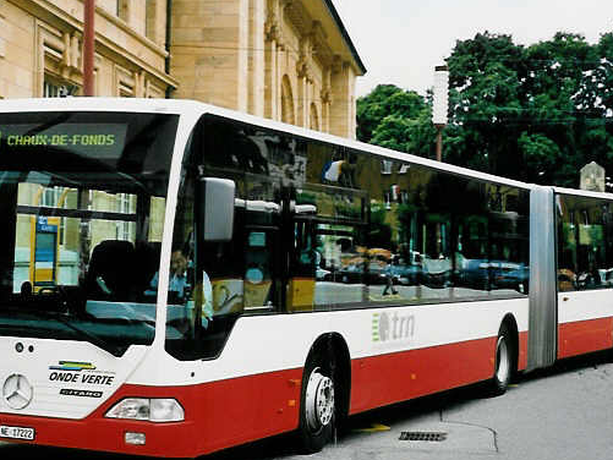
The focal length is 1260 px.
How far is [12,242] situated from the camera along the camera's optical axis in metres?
8.54

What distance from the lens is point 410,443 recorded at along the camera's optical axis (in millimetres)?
11071

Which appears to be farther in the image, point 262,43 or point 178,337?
point 262,43

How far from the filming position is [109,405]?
27.0 ft

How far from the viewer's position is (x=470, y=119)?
219 ft

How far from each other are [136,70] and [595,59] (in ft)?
140

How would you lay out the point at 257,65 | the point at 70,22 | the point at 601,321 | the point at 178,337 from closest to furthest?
the point at 178,337
the point at 601,321
the point at 70,22
the point at 257,65

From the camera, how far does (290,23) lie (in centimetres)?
4860

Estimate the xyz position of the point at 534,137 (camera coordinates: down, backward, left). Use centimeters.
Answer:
(-478, -6538, -1178)

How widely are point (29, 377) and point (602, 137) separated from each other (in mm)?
59586

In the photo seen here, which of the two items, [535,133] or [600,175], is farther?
[535,133]

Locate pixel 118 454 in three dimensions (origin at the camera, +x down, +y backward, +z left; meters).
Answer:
(1.82, -10.14, 1.53)

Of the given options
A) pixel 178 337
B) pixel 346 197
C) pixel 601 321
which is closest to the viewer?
pixel 178 337

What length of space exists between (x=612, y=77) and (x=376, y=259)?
57.2m

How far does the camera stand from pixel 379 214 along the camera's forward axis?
38.9 ft

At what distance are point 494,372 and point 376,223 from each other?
4208 millimetres

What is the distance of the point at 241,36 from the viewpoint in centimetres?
3478

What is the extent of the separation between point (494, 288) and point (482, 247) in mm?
659

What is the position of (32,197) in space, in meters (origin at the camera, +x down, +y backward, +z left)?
(-0.23, -8.69, 1.91)

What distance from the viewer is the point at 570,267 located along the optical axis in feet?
60.5

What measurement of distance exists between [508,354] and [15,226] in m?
8.81

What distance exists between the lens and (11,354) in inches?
334

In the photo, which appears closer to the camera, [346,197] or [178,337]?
[178,337]
